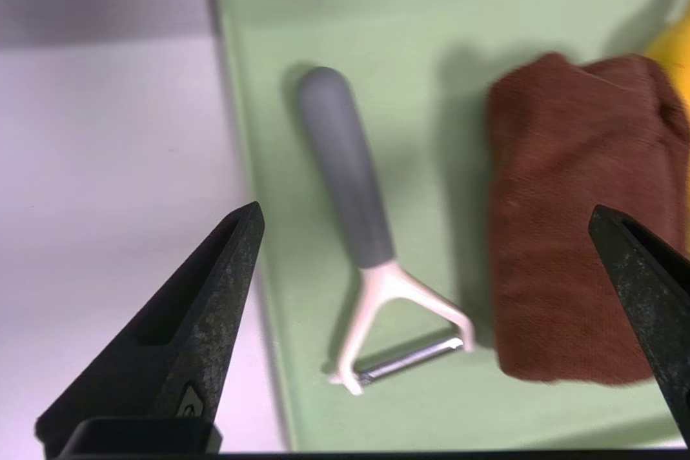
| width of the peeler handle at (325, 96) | 21 mm |
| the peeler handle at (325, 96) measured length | 84 mm |
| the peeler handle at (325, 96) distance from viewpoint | 165 mm |
